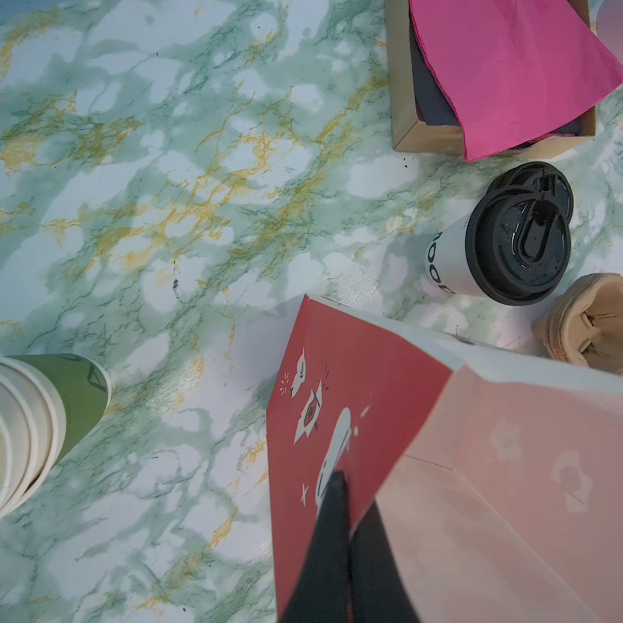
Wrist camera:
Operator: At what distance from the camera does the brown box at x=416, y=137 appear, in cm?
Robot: 34.2cm
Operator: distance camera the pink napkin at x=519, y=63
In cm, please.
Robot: 35.0cm
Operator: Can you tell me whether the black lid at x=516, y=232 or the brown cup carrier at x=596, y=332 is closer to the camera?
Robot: The black lid
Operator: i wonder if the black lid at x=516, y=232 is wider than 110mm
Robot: No
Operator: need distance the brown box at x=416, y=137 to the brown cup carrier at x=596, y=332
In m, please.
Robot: 0.284m
